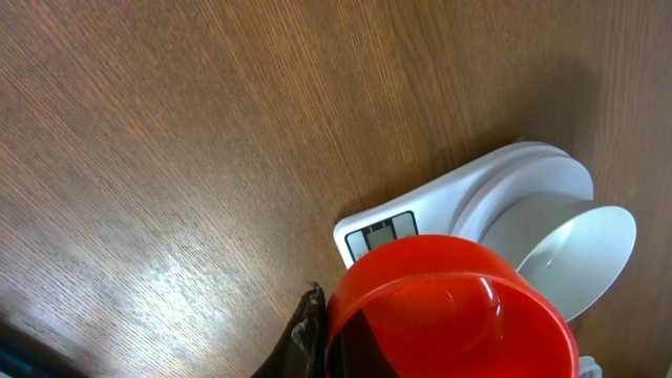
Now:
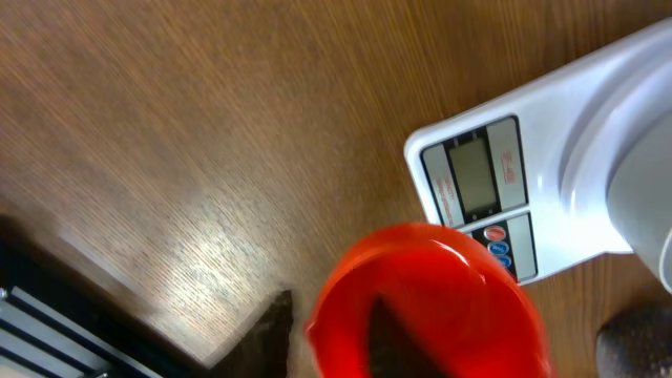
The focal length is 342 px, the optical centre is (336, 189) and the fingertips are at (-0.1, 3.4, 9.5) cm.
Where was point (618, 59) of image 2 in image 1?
[477, 173]
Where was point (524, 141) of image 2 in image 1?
[418, 227]
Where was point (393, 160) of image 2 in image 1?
[325, 238]
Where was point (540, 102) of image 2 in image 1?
[427, 203]
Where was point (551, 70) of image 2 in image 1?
[436, 178]
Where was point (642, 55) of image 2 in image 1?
[489, 173]
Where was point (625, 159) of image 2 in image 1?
[484, 240]
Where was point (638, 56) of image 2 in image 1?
[488, 173]
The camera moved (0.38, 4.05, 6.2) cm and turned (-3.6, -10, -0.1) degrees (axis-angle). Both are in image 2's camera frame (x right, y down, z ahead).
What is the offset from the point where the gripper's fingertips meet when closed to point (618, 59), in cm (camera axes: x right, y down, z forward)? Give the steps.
In image 1: (477, 173)
Lens distortion: small
Without the rotation = (477, 173) rotated by (3.6, 10, 0.1) degrees = (554, 149)
Shift in y = 149 − 59 = 90 px
Pixels from centre = 149 − 189 = -40 px
Depth = (focal length × move down − pixels from centre × move ahead) ÷ shift = (342 × 4.05 − (-40) × 6.2) ÷ 90 = (1385.1 − (-248)) ÷ 90 = 1633.1 ÷ 90 = 18.1 cm
Right of the camera ≈ 15.1 cm
Down from the camera ≈ -7.0 cm
Offset = (right, down, depth) − fingertips = (15.1, -7.0, 18.1) − (-0.1, 3.4, 9.5) = (15.2, -10.4, 8.6) cm
Between the fingers? no
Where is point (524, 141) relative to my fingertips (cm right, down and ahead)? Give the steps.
In image 1: (418, 227)
Lens distortion: small
Without the rotation = (418, 227) rotated by (3.6, 10, 0.1) degrees = (484, 207)
Shift in y = 207 − 141 = 66 px
Pixels from centre = 207 − 189 = 18 px
Depth = (focal length × move down − pixels from centre × move ahead) ÷ shift = (342 × 4.05 − 18 × 6.2) ÷ 66 = (1385.1 − 111.6) ÷ 66 = 1273.5 ÷ 66 = 19.3 cm
Right of the camera ≈ 10.7 cm
Down from the camera ≈ -2.8 cm
Offset = (right, down, depth) − fingertips = (10.7, -2.8, 19.3) − (-0.1, 3.4, 9.5) = (10.8, -6.2, 9.8) cm
Between the fingers? no
